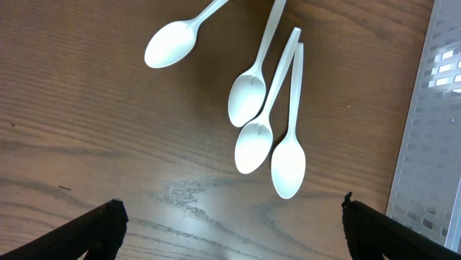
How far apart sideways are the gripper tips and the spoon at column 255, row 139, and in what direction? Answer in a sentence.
It's 26 millimeters right.
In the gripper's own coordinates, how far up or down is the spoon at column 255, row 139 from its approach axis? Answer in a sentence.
Shift 49 millimeters down.
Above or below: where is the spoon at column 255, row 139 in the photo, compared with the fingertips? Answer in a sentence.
The spoon at column 255, row 139 appears above the fingertips in the photo.
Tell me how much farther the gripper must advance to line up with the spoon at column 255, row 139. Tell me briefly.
About 154 millimeters.
